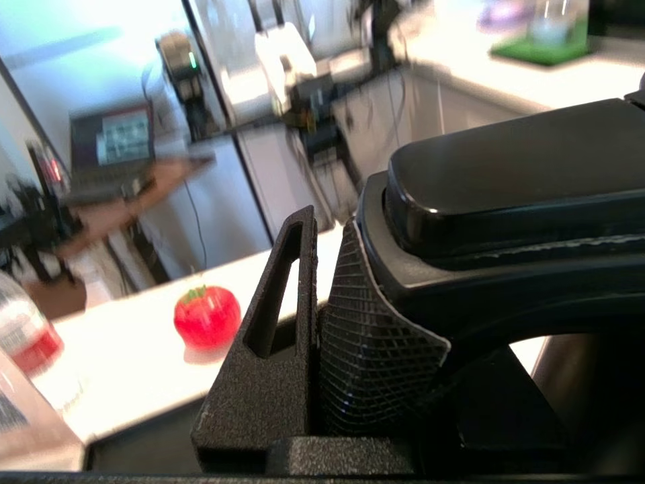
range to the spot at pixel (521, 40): 1.160 m
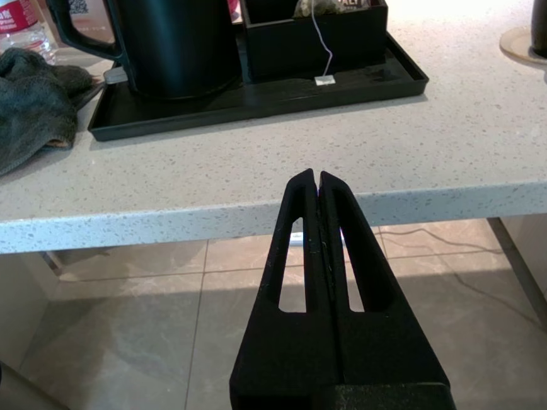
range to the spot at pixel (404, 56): 0.446 m
